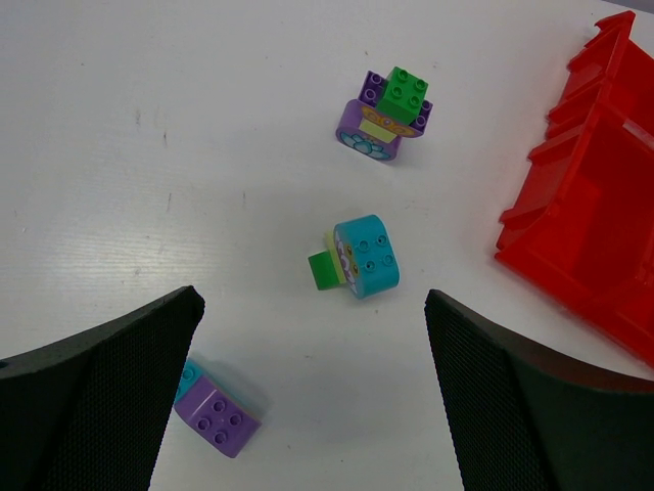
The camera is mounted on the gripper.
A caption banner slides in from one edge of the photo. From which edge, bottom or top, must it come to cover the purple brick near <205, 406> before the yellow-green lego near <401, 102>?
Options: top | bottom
bottom
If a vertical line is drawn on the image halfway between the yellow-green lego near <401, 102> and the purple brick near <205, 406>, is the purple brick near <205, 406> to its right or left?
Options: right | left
left
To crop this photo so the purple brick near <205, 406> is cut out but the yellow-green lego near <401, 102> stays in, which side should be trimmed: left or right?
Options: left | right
left
